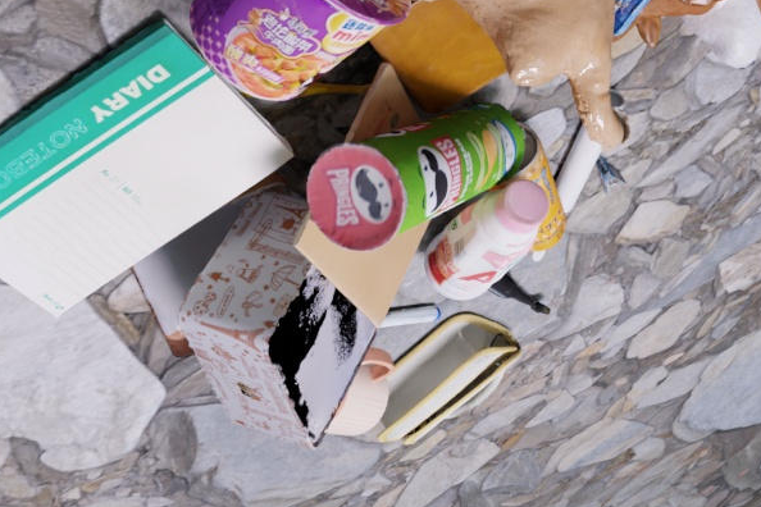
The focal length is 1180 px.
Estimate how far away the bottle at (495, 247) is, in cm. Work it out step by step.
Edge pixels: (434, 286), (543, 189)
Real size across the line of sight ~ 12.5 cm
Size in the image = sqrt((543 - 434)**2 + (286 - 189)**2) = 146 px
Distance = focal length * real size / size in the image = 1180 * 12.5 / 146 = 101.0 cm
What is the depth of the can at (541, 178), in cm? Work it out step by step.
Edge pixels: (519, 125), (563, 235)
Real size across the line of sight ~ 10.4 cm
Size in the image = sqrt((563 - 519)**2 + (235 - 125)**2) = 118 px
Distance = focal length * real size / size in the image = 1180 * 10.4 / 118 = 104.0 cm
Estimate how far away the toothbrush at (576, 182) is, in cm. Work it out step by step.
Edge pixels: (613, 91), (536, 260)
Real size across the line of sight ~ 17.5 cm
Size in the image = sqrt((613 - 536)**2 + (260 - 91)**2) = 186 px
Distance = focal length * real size / size in the image = 1180 * 17.5 / 186 = 111.0 cm
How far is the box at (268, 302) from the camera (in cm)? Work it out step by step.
Edge pixels: (198, 223), (325, 436)
Real size across the line of sight ~ 19.5 cm
Size in the image = sqrt((325 - 198)**2 + (436 - 223)**2) = 248 px
Distance = focal length * real size / size in the image = 1180 * 19.5 / 248 = 92.8 cm
